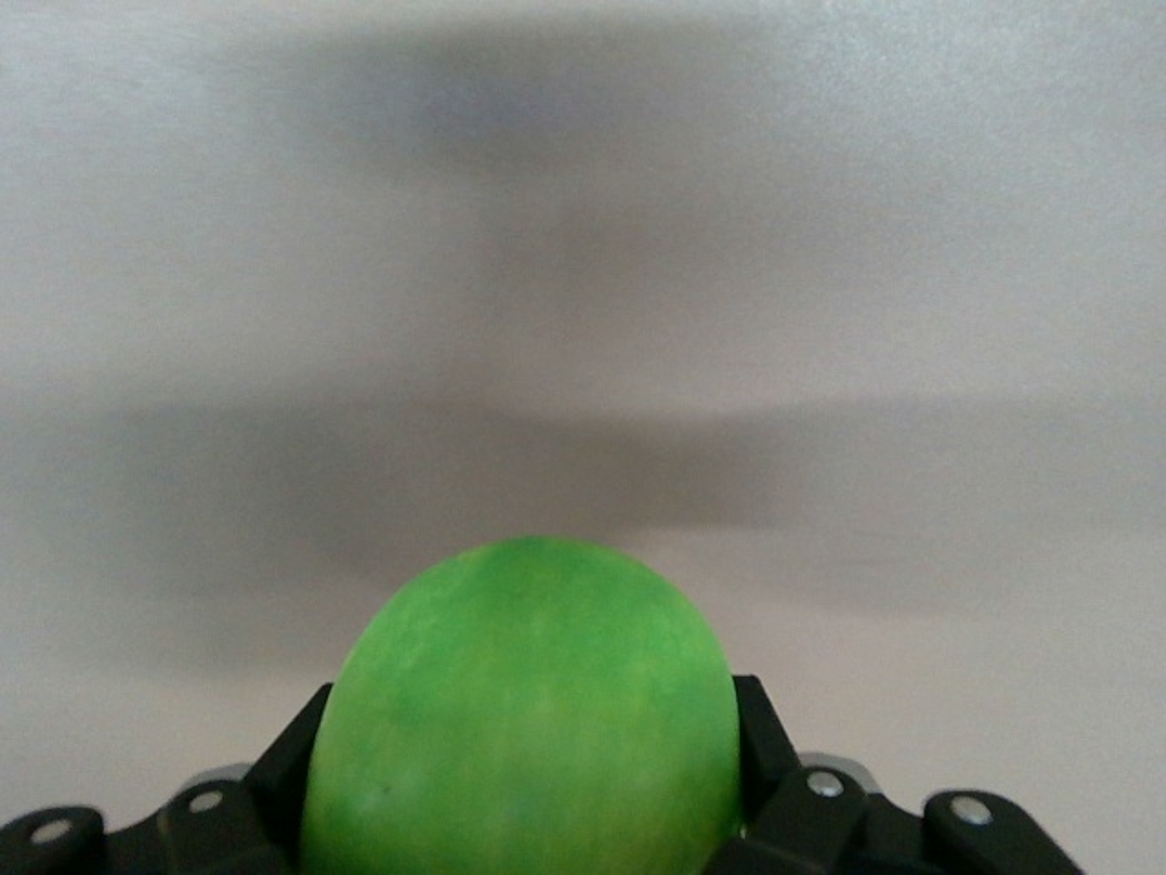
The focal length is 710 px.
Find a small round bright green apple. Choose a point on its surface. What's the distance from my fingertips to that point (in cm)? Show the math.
Where the fingertips would meet: pixel (540, 697), depth ≈ 16.4 cm
Small round bright green apple: pixel (532, 710), depth ≈ 10.5 cm
Forward = object depth − fingertip depth = 10.5 − 16.4 = -5.9 cm
Right of the fingertips ≈ 0.3 cm
Down from the fingertips ≈ -2.0 cm
Distance = √(forward² + right² + down²) = √((-5.9)² + 0.3² + (-2.0)²) = 6.2 cm
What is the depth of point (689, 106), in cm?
16.9
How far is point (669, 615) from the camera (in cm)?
12.8
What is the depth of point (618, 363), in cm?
20.3
